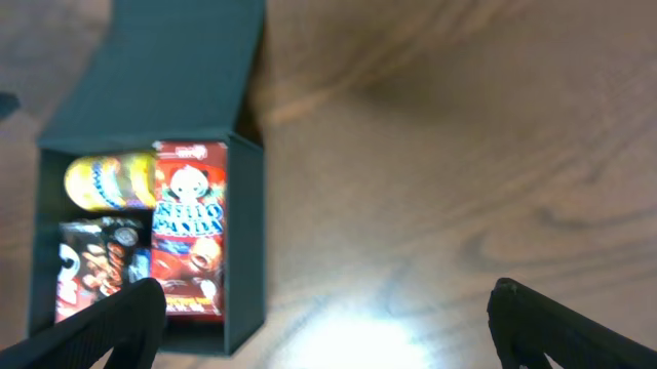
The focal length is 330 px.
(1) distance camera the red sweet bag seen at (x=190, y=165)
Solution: about 28.0cm
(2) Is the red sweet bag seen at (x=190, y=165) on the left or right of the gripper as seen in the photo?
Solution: left
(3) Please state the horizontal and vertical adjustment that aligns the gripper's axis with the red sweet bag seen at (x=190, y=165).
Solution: 11.5cm left / 3.2cm down
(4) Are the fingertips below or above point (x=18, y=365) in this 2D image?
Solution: above
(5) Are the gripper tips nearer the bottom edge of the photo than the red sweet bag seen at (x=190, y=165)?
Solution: yes
